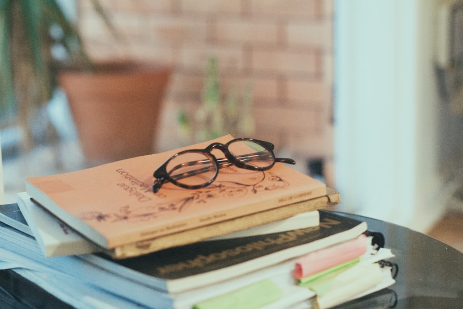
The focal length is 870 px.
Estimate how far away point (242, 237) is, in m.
0.720
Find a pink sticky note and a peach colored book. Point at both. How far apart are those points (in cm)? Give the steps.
Pink sticky note: at (329, 257), depth ~ 70.8 cm
Peach colored book: at (167, 209), depth ~ 67.0 cm
Offset across the image ~ 13.6 cm
Depth offset = 70.8 - 67.0 = 3.8 cm
Straight-line distance = sqrt(offset across the image**2 + depth offset**2) = sqrt(13.6**2 + 3.8**2) = 14.1 cm
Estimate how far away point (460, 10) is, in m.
1.800
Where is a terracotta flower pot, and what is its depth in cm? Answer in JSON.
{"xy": [115, 108], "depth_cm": 197.5}
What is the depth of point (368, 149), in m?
1.791
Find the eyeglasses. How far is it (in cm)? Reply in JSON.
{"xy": [209, 166], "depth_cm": 75.3}
